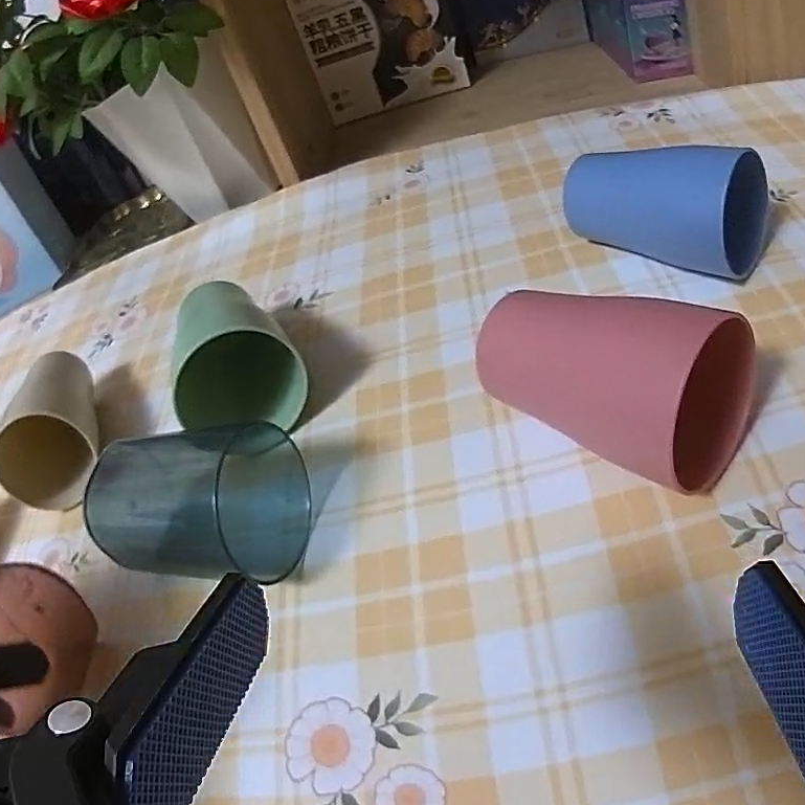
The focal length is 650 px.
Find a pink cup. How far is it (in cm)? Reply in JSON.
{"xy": [648, 384], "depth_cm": 22.1}
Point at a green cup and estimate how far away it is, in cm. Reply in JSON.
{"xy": [241, 371], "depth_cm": 36.1}
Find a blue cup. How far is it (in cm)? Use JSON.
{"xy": [676, 205], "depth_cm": 31.4}
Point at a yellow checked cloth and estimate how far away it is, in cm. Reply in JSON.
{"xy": [502, 777], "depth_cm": 20.0}
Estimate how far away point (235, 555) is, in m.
0.245
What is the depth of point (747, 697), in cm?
19.8
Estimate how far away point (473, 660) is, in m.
0.233
